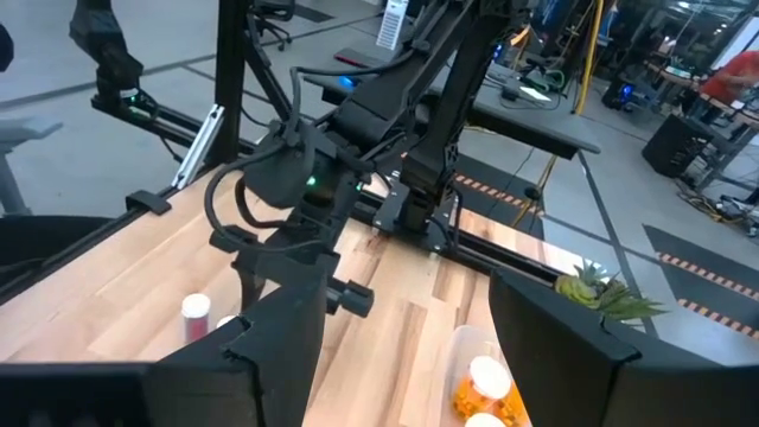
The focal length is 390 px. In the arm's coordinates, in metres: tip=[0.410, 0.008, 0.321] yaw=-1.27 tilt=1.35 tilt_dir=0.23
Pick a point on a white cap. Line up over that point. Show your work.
White cap: at (491, 378)
Where the gripper would land: below the picture
Gap right in the picture ≈ 0.191 m
Gap up in the picture ≈ 0.162 m
Picture right, in the arm's axes = (cos(yaw), sin(yaw)) = (cos(-1.27), sin(-1.27)) = (0.296, -0.955)
Picture up, in the arm's axes = (-sin(yaw), cos(yaw)) = (0.955, 0.296)
Move = gap right × picture right + gap up × picture up = 0.191 × (0.296, -0.955) + 0.162 × (0.955, 0.296) = (0.211, -0.134) m
Goal = tip + move = (0.410, 0.008) + (0.211, -0.134) = (0.621, -0.126) m
Length of the move = √(0.211² + (-0.134)²) = 0.250 m
Lined up already (within 0.02 m)? 0.250 ≥ 0.02, so no
